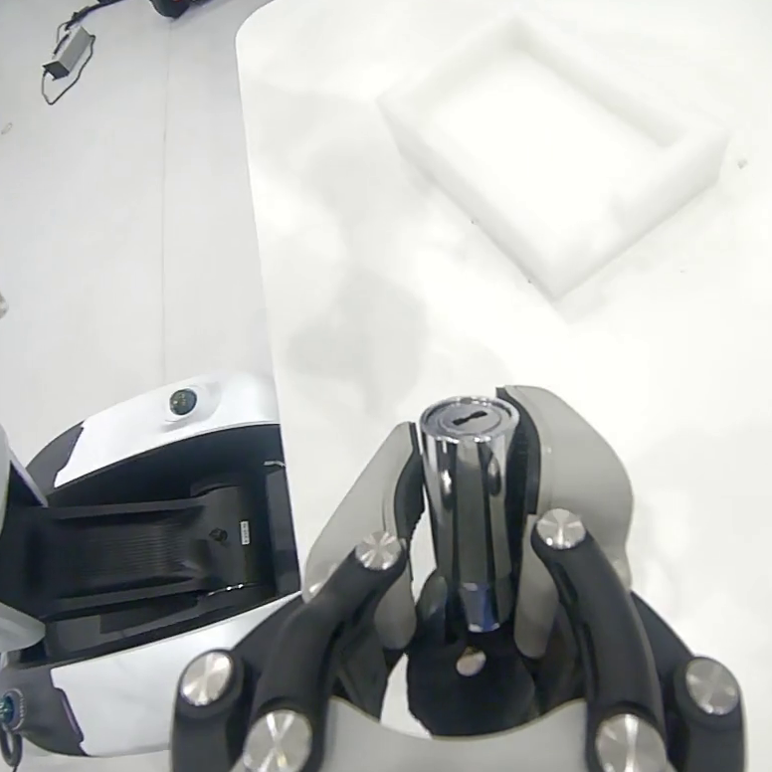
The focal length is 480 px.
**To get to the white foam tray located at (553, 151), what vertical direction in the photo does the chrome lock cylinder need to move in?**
Up

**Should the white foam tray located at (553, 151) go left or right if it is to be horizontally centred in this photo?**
Left

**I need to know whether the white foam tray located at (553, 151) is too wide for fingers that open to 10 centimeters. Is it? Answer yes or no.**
Yes

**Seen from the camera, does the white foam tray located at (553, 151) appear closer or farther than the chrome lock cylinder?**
Farther

